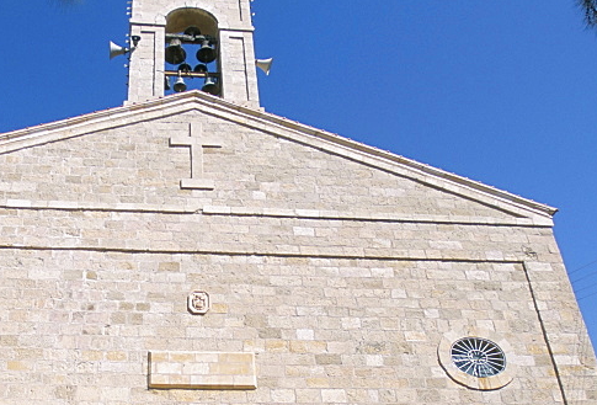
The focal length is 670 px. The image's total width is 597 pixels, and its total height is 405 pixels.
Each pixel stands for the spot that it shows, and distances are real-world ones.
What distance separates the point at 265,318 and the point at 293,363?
0.76 metres

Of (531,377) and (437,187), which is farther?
(437,187)

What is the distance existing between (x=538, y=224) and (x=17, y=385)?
330 inches

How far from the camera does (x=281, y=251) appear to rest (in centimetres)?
993

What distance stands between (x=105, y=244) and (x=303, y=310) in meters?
2.97

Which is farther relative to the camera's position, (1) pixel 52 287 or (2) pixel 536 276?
(2) pixel 536 276

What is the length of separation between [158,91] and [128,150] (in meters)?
2.11

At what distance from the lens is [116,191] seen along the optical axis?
998 cm

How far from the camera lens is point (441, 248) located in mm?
10714

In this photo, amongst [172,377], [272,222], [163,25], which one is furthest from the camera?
[163,25]

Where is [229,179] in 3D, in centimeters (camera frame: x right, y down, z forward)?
(-110, -35, 1059)

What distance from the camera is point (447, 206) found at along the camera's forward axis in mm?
11314

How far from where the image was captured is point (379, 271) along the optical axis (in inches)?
400

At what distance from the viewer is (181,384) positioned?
8299mm

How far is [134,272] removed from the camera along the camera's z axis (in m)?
9.18

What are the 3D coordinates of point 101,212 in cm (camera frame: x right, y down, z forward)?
(-290, 14, 966)

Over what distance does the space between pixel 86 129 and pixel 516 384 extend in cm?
742

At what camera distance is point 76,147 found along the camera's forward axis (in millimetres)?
10328

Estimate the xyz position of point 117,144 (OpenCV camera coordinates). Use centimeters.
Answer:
(-288, -92, 1055)

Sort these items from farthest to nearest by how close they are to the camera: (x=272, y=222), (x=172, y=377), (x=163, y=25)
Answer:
(x=163, y=25) → (x=272, y=222) → (x=172, y=377)

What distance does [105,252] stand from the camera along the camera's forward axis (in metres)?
9.26

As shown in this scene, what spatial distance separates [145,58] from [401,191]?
5307 millimetres

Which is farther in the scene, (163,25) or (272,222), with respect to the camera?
(163,25)
